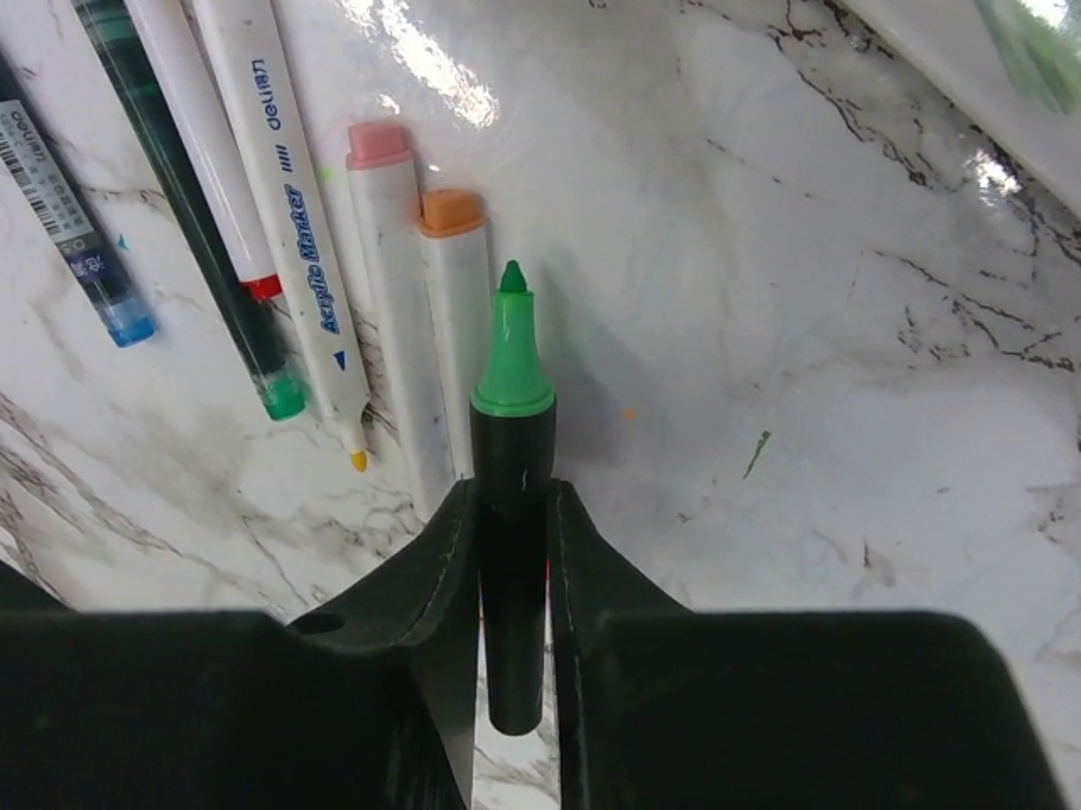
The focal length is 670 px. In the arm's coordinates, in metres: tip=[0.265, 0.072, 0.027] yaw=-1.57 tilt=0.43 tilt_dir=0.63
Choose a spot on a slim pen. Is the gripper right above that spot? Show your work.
Slim pen: at (43, 178)
Where the gripper would land: (536, 458)
Error right in the picture ≈ -0.112 m
Error up in the picture ≈ 0.063 m
Picture right, in the arm's axes = (cos(yaw), sin(yaw)) = (cos(-1.57), sin(-1.57)) = (0.001, -1.000)
Picture up, in the arm's axes = (-sin(yaw), cos(yaw)) = (1.000, 0.001)
Move = error right × picture right + error up × picture up = -0.112 × (0.001, -1.000) + 0.063 × (1.000, 0.001) = (0.063, 0.112) m
Goal = tip + move = (0.265, 0.072) + (0.063, 0.112) = (0.328, 0.184) m
Length of the move = √(0.063² + 0.112²) = 0.129 m
Lined up (within 0.02 m)? 0.129 ≥ 0.02, so no
